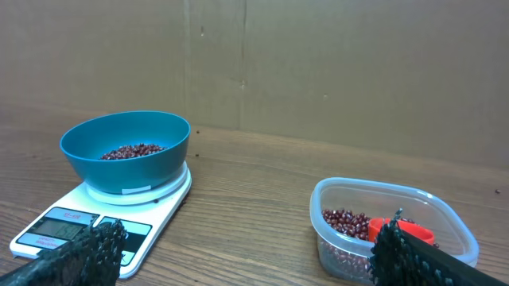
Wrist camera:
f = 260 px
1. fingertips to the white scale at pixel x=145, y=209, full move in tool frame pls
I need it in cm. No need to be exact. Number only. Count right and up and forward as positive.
-14, -15, 20
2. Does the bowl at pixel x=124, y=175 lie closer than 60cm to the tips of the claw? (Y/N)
Y
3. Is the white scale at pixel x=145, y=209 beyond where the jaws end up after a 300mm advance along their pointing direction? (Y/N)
N
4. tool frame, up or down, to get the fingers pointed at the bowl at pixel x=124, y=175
down
